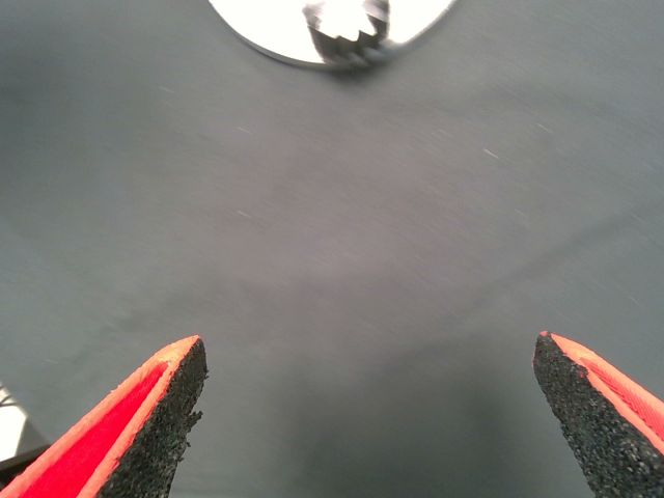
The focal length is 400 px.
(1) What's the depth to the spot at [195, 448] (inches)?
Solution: I'd estimate 8 in.
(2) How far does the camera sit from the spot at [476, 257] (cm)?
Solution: The camera is 18 cm from the spot at [476, 257].
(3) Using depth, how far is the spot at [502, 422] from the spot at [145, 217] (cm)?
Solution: Roughly 20 cm.
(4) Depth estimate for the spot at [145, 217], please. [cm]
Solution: Roughly 20 cm from the viewpoint.
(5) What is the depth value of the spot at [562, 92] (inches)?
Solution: About 7 in.
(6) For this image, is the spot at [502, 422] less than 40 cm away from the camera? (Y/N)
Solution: Y
